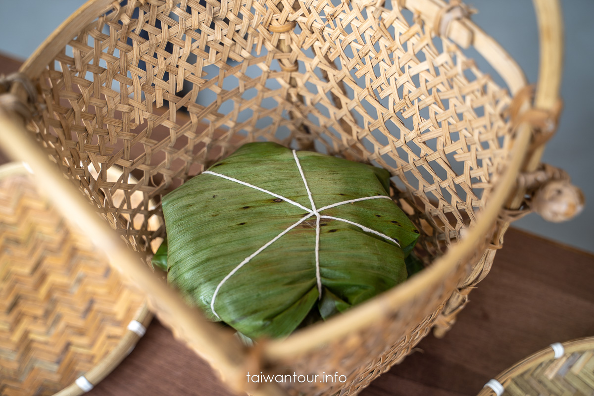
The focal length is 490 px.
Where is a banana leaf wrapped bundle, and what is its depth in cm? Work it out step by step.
Position in the image: (282, 238)
Edges: (158, 251), (416, 229)
Apparent size = √((416 - 158)² + (251 - 229)²) = 259 px
True size ≈ 18.0 cm
Distance = focal length × true size / apparent size = 490 × 18.0 / 259 = 34.1 cm
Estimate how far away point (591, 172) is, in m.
0.479
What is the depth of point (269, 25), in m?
0.397
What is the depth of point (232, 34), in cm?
38.6
